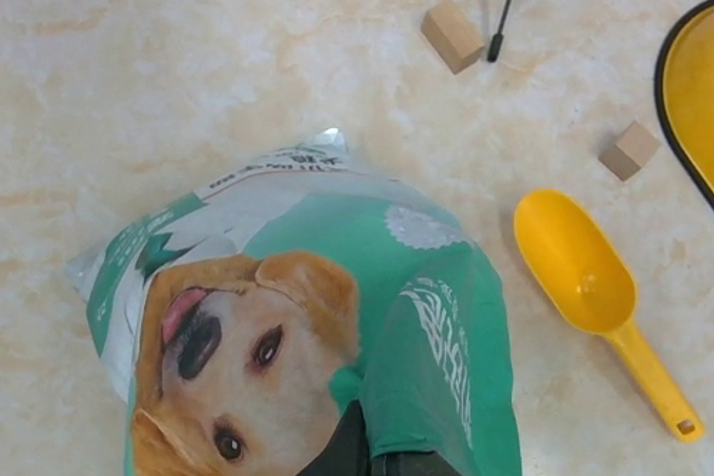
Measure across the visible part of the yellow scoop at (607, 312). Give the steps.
Real span: about 23.2 cm
Opposite edges: (528, 196), (695, 439)
Span in pixels = sqrt((695 - 528)^2 + (439 - 196)^2) = 295 px
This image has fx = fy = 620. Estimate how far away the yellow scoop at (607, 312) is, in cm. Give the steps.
Depth = focal length * real span / span in pixels = 620 * 23.2 / 295 = 48.8 cm
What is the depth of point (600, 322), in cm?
47.6
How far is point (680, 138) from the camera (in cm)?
53.4
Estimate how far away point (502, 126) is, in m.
0.520
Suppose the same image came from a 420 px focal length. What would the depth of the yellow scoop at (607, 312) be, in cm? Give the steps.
Depth = focal length * real span / span in pixels = 420 * 23.2 / 295 = 33.0 cm
